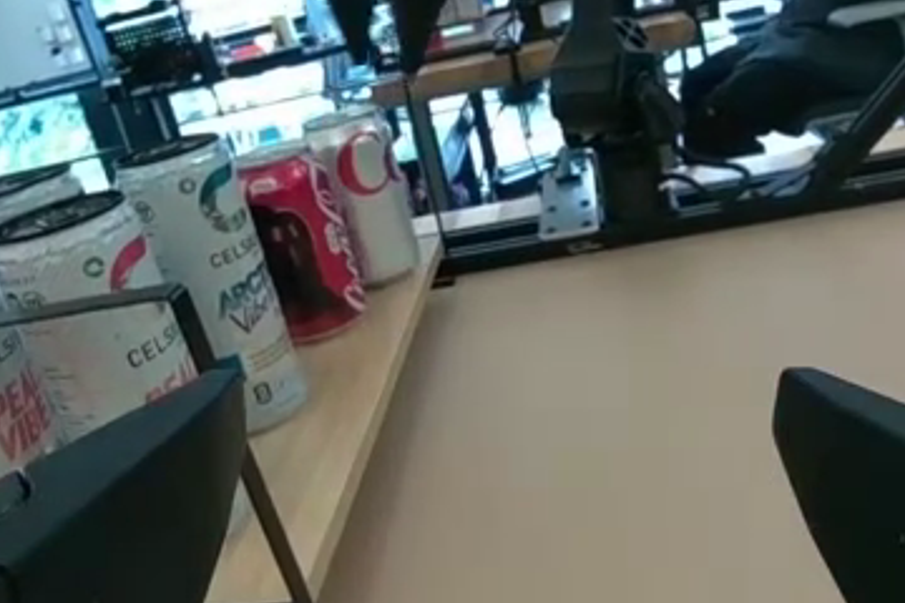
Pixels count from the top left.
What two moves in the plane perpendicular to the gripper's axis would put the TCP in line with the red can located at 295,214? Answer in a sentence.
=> Move 3.8 in left and 3.4 in down.
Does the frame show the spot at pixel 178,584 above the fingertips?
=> No.
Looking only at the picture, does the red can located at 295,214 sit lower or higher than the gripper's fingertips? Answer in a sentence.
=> In the picture, the red can located at 295,214 appears higher than the gripper's fingertips.
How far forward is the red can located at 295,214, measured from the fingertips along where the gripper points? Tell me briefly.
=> The red can located at 295,214: 14.9 in.
